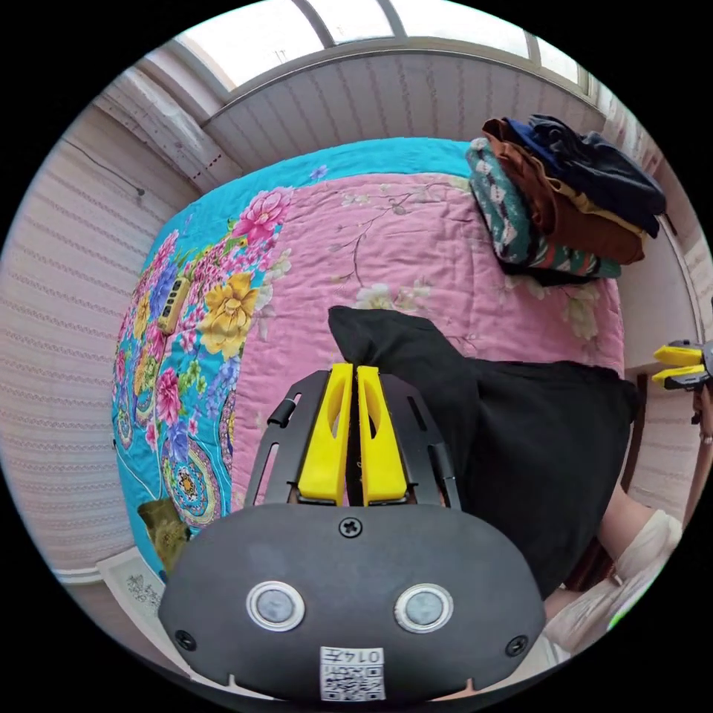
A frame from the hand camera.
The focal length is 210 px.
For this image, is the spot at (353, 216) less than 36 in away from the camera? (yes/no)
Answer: yes
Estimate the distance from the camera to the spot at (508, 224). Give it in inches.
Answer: 9.9 in
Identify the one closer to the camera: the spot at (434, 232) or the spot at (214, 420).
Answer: the spot at (434, 232)
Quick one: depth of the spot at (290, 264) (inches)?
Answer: 18.2 in
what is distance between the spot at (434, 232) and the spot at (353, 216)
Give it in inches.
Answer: 7.8 in
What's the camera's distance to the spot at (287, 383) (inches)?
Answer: 16.0 in
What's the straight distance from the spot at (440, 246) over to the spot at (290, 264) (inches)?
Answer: 13.6 in
